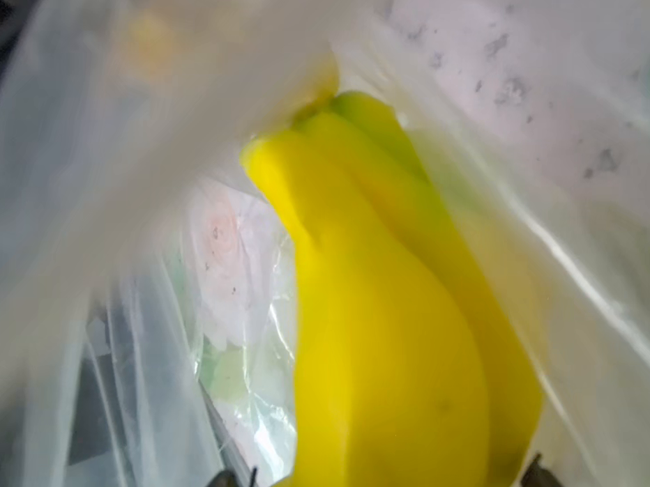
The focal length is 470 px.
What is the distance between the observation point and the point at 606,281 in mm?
127

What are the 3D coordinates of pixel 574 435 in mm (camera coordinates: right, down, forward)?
(77, 55, 138)

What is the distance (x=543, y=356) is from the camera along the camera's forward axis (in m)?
0.143

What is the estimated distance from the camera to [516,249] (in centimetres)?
14.7

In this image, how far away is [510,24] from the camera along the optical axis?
0.142 m

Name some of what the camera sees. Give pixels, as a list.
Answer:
- banana (392, 364)

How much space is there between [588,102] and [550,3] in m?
0.031

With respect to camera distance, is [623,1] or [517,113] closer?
[623,1]

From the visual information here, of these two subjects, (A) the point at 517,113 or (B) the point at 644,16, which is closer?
(B) the point at 644,16

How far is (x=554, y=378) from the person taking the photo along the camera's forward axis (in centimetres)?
14.1

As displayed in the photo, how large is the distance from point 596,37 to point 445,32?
2.09 inches

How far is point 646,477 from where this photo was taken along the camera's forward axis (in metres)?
0.123

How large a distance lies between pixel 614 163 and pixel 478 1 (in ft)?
0.225

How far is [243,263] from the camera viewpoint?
0.273 m

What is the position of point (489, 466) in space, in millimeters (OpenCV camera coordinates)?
(34, 43, 95)

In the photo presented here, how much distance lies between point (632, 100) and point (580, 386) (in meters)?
0.079

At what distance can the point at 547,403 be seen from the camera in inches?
5.64
